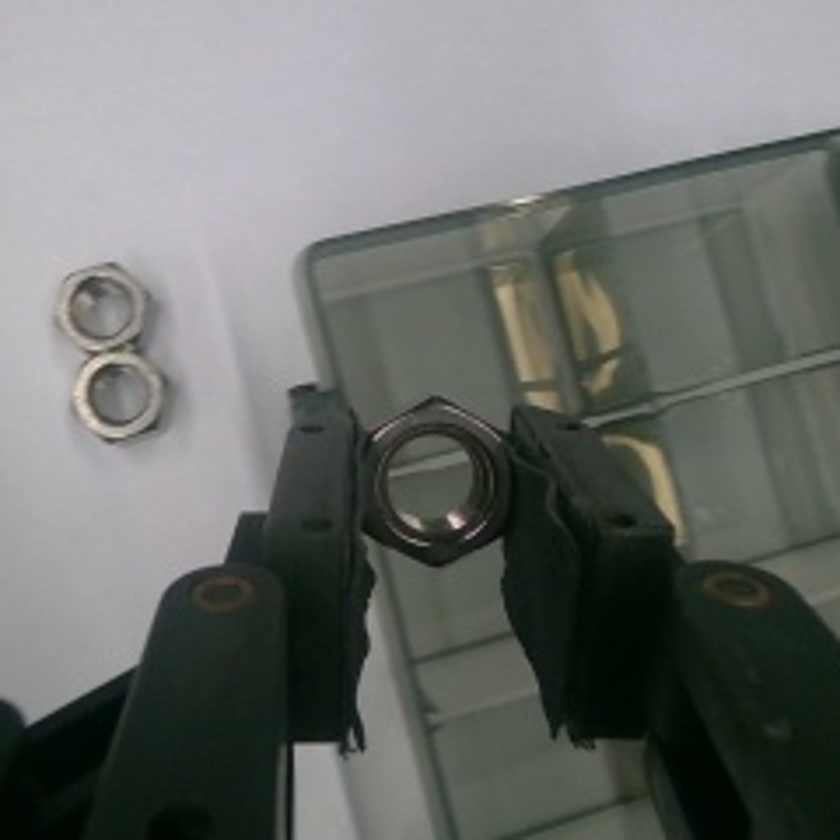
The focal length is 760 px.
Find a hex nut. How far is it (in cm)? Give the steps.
Position in the image: (103, 281)
Edge pixels: (57, 317), (149, 298)
Size in pixels = √((149 − 57)² + (317 − 298)²) = 94 px
True size ≈ 2.2 cm
Distance = focal length × true size / size in pixels = 760 × 2.2 / 94 = 17.8 cm
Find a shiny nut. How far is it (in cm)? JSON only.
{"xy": [442, 537], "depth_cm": 9.0}
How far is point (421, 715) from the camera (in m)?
0.149
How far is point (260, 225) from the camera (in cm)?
19.2
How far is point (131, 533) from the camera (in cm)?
18.5
